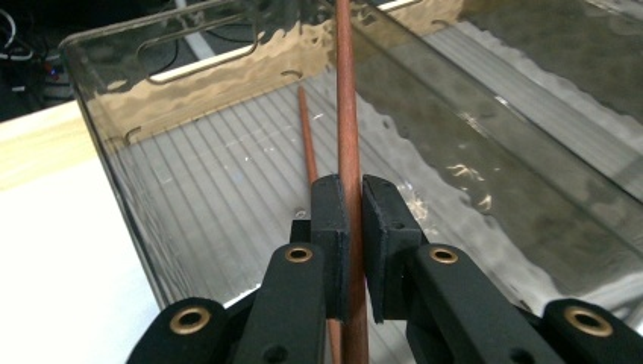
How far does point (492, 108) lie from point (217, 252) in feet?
0.56

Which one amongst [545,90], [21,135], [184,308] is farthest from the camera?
[545,90]

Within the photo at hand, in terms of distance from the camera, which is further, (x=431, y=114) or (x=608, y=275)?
(x=431, y=114)

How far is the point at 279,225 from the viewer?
0.20m

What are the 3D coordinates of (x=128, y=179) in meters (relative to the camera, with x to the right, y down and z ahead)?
(-0.097, -0.001, 0.165)

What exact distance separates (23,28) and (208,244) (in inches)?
55.78

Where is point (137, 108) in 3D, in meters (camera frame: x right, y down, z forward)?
(-0.130, -0.052, 0.232)

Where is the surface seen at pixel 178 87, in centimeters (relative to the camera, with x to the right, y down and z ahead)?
(-10.5, -7.0, 24.0)

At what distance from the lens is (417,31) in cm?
33.6

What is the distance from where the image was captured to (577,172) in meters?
0.15

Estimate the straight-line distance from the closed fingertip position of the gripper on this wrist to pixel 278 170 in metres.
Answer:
0.12

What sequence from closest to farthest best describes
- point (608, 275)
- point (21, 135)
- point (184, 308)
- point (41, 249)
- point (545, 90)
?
point (184, 308)
point (608, 275)
point (41, 249)
point (21, 135)
point (545, 90)

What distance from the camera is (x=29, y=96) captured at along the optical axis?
3.618 feet

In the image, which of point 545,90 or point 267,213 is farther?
point 545,90

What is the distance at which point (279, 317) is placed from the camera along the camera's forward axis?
0.176ft

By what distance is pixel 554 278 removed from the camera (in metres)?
0.17

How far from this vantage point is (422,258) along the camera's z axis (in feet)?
0.23

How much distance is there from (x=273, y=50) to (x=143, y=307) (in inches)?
7.89

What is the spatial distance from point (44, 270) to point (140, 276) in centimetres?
5.4

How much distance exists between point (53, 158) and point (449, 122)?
0.851 feet

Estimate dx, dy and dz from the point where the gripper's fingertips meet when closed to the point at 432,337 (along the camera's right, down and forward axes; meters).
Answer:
(0.012, 0.023, -0.050)

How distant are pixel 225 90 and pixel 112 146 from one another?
4.48 inches

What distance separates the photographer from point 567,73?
0.28 metres

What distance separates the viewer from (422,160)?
204mm

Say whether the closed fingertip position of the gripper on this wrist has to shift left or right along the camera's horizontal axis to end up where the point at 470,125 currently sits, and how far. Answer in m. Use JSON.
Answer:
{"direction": "right", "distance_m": 0.064}

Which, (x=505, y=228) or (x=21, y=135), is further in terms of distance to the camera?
(x=21, y=135)

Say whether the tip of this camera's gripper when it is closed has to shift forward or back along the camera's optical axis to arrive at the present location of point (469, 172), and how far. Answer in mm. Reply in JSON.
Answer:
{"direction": "forward", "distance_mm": 63}
